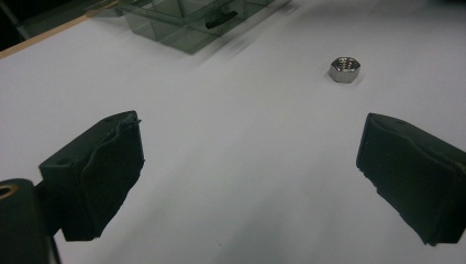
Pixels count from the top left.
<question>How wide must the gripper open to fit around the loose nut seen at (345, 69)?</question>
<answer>24 mm.</answer>
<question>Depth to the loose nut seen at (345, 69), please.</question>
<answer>201 mm.</answer>
